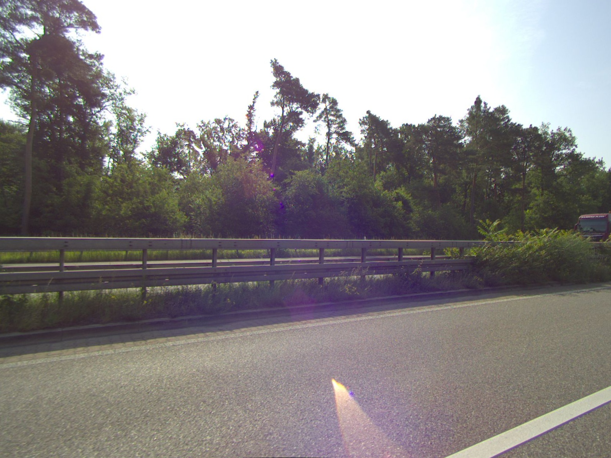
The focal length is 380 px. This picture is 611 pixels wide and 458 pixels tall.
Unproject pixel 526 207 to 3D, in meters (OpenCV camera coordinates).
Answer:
(40.14, -3.80, 70.02)

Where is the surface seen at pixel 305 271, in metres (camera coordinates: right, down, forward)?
(-0.01, 0.91, 8.43)

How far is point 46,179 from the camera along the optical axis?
3405 cm

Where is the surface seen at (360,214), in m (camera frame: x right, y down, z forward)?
(5.96, -1.54, 41.53)

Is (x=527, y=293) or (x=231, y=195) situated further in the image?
(x=231, y=195)

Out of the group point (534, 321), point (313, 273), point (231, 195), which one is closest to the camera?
point (534, 321)

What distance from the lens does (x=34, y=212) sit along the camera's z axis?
93.9ft

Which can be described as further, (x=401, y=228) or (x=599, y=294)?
(x=401, y=228)

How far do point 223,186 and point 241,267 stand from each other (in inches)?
1193

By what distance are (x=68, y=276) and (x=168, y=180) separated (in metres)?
34.8

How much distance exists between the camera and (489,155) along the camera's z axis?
54.1 metres

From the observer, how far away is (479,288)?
10.3 metres

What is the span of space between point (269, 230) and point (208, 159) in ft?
75.2

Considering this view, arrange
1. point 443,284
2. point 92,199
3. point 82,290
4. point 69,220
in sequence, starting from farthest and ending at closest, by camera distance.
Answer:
point 92,199 → point 69,220 → point 443,284 → point 82,290

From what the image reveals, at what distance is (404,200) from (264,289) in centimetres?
4208

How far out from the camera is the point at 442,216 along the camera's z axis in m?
51.6

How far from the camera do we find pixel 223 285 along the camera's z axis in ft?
22.1

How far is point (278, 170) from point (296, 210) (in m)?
10.2

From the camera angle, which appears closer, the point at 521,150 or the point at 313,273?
the point at 313,273

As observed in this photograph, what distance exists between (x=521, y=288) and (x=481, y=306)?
12.6ft

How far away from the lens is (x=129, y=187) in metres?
35.3

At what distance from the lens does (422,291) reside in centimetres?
916

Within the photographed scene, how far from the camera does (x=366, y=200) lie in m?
44.5
